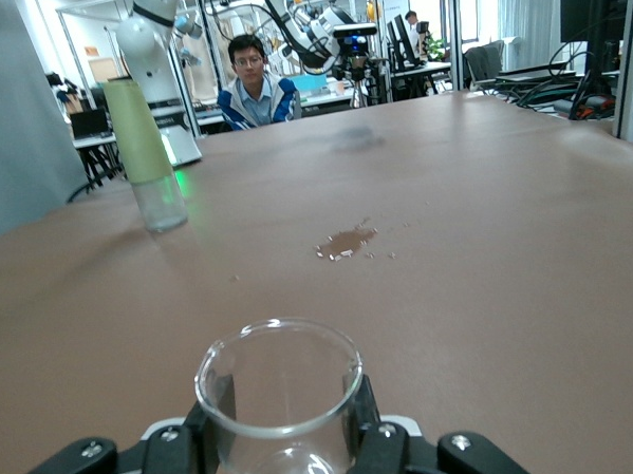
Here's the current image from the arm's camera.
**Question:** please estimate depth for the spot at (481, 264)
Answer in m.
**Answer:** 0.396 m.

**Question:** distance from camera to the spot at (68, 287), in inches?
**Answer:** 20.8 in.

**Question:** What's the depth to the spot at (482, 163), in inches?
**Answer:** 27.7 in.

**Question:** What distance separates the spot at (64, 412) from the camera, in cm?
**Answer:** 30.5 cm.

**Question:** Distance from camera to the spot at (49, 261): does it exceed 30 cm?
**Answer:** Yes.

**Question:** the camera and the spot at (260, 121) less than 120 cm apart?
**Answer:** No.

